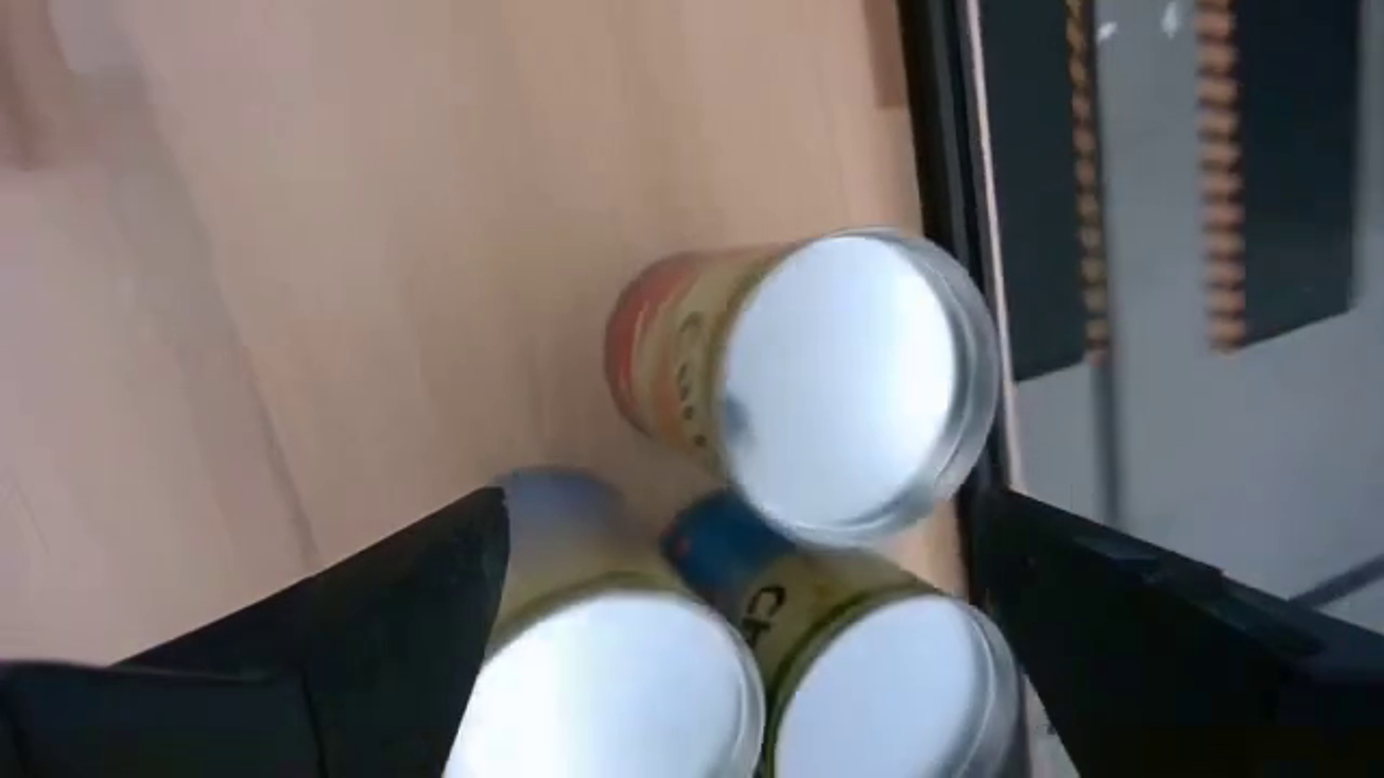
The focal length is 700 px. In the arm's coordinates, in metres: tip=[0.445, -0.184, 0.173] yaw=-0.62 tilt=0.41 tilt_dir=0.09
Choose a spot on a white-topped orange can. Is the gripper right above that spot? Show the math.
White-topped orange can: pixel (855, 390)
Spot straight below the gripper: (599, 415)
Gap right in the picture ~ 0.034 m
Gap up in the picture ~ 0.016 m
Picture right, in the arm's axes = (cos(yaw), sin(yaw)) = (cos(-0.62), sin(-0.62)) = (0.814, -0.581)
Picture up, in the arm's axes = (-sin(yaw), cos(yaw)) = (0.581, 0.814)
Move = gap right * picture right + gap up * picture up = 0.034 * (0.814, -0.581) + 0.016 * (0.581, 0.814) = (0.037, -0.007) m
Goal = tip + move = (0.445, -0.184) + (0.037, -0.007) = (0.482, -0.191) m
Distance to move = sqrt(0.037**2 + (-0.007)**2) = 0.038 m
Lined up (within 0.02 m)? 0.038 >= 0.02, so no
